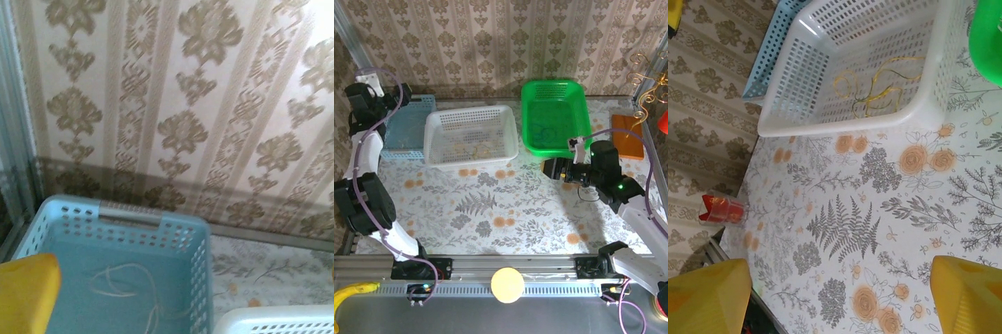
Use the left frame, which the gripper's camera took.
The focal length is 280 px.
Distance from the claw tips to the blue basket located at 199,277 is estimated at 27.1 centimeters.
